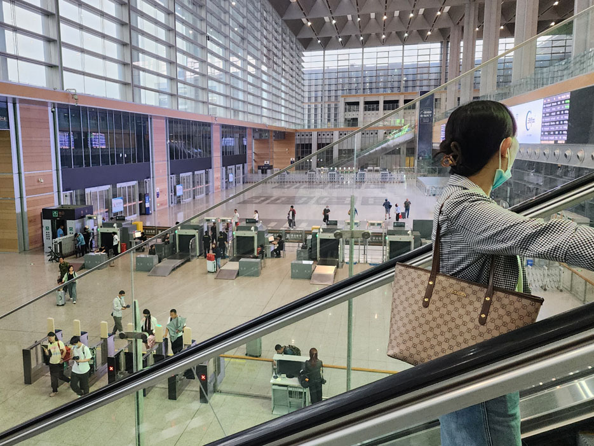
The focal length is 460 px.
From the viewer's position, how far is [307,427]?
98cm

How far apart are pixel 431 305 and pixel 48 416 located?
2351mm

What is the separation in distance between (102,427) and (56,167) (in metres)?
17.0

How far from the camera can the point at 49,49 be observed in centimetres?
1728

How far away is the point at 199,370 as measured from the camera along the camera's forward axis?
2667mm

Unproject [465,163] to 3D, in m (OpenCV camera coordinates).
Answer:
(0.48, -0.17, 1.29)

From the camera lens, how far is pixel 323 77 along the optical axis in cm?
5934

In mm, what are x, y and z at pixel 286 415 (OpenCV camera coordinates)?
(-26, 459, 1095)

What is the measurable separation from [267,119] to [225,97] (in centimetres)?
1125

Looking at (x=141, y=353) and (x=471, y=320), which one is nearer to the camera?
(x=471, y=320)

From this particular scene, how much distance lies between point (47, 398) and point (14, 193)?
11.8 meters

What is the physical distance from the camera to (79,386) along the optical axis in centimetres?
660

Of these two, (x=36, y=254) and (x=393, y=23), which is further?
(x=393, y=23)

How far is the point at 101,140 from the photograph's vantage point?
67.2ft

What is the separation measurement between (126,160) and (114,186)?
67.9 inches

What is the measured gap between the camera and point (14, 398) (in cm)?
656

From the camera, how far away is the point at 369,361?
8.69ft

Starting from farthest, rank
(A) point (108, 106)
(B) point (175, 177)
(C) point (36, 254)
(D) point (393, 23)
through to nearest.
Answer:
(D) point (393, 23), (B) point (175, 177), (A) point (108, 106), (C) point (36, 254)

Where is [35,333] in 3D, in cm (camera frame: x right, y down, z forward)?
(-492, 208, 869)

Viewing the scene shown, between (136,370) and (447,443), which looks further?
(136,370)

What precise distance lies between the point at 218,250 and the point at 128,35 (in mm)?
21195

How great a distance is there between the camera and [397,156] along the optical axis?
3230 millimetres

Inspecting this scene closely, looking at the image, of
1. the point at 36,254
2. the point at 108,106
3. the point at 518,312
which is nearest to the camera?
the point at 518,312
